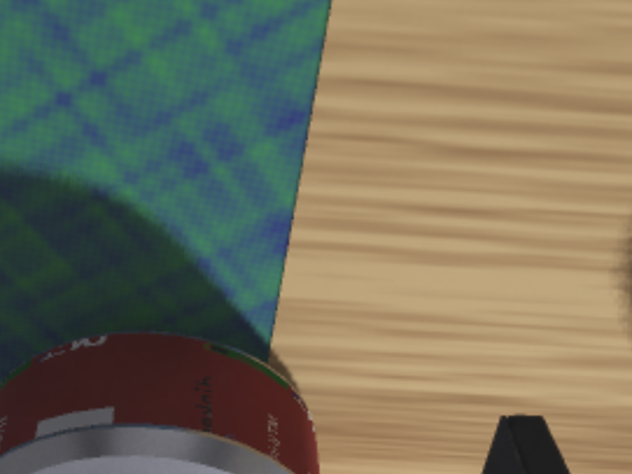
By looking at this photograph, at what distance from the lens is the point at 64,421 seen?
0.169 metres

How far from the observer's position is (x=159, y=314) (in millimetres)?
190

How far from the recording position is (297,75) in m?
0.155

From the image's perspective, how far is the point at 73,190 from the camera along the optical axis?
16.6cm

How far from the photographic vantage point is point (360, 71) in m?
0.155
